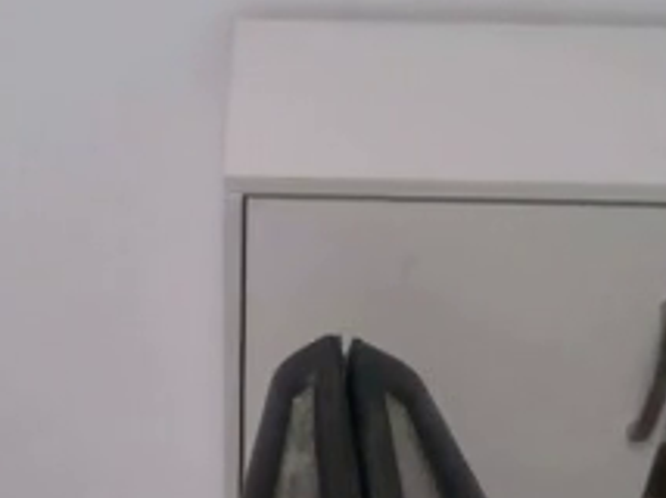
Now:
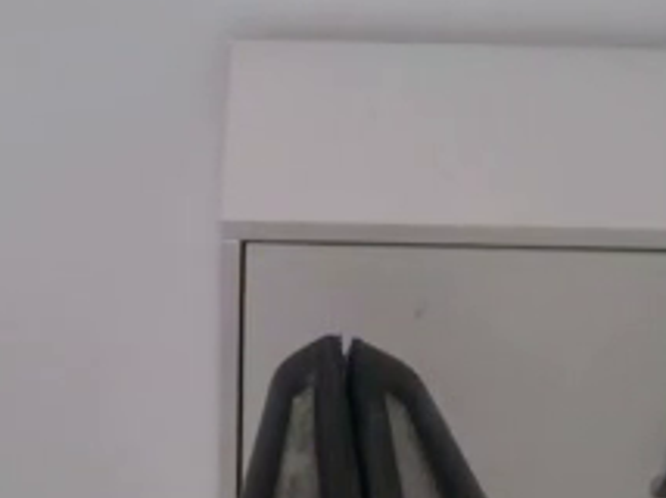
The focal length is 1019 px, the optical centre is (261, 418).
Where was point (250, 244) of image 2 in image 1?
[252, 198]
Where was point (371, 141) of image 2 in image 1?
[364, 109]
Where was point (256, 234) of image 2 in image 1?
[258, 189]
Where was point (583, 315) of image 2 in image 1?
[559, 266]
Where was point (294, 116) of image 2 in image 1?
[292, 87]
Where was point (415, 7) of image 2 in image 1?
out of view
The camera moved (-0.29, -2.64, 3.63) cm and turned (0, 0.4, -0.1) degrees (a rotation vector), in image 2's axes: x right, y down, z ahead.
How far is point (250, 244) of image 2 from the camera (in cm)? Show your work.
In image 1: (252, 198)
Lens distortion: small
Without the rotation = (252, 198) rotated by (0, -0.4, 0.1) degrees = (245, 198)
Parallax in y = 198 - 244 = -46 px
Pixels from centre = 198 - 418 = -220 px
Depth = (focal length * move down - pixels from centre * move ahead) / parallax = (1019 * (-2.64) - (-220) * 3.63) / (-46) = (-2690.16 - (-798.6)) / (-46) = -1891.56 / (-46) = 41.1 cm
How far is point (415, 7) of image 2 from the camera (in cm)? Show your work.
In image 1: out of view, so can't triangulate
Depth: about 60.6 cm
